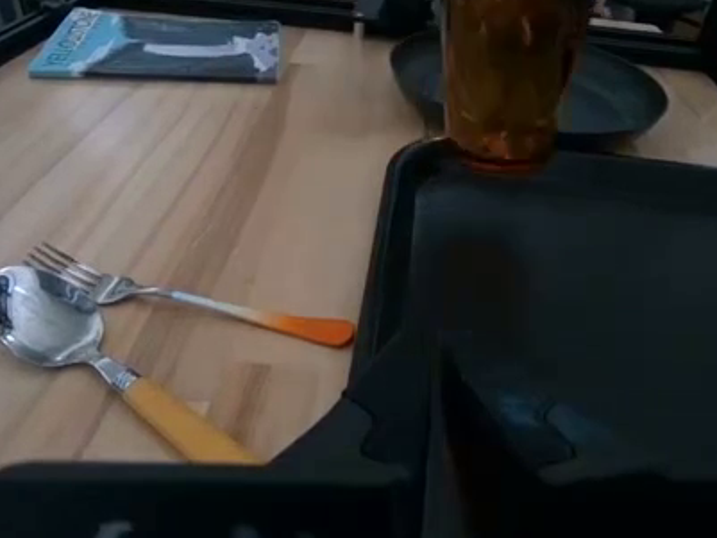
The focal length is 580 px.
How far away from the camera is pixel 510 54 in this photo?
0.952 ft

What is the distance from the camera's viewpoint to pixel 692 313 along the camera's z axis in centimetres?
32.5

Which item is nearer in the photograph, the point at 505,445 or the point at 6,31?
the point at 505,445

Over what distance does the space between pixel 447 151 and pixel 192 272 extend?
20.5 cm

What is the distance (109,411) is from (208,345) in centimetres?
5.2

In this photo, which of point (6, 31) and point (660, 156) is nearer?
point (660, 156)

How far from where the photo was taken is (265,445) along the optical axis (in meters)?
0.245

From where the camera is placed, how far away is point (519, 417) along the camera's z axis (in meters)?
0.069

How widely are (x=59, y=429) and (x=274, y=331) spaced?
0.333 feet

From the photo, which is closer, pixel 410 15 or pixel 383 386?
pixel 383 386

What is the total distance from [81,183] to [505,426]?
0.382 metres

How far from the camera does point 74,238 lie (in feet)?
1.121

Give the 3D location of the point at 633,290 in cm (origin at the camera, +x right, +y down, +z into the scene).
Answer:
(16.6, 1.3, 33.8)

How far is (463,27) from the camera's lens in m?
0.292

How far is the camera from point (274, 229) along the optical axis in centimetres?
36.1

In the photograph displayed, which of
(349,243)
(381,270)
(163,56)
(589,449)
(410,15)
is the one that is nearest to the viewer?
(589,449)

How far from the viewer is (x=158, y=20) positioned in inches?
24.84

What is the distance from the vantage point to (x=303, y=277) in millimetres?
329

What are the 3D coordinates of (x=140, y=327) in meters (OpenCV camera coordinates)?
(-0.107, 0.029, 0.291)

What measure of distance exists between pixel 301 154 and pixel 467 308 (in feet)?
0.624

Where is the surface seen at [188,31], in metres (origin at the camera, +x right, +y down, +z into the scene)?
(-0.177, -0.249, 0.609)

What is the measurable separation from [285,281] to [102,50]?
364mm

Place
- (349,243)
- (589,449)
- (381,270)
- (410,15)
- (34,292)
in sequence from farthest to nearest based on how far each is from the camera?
1. (410,15)
2. (349,243)
3. (381,270)
4. (34,292)
5. (589,449)
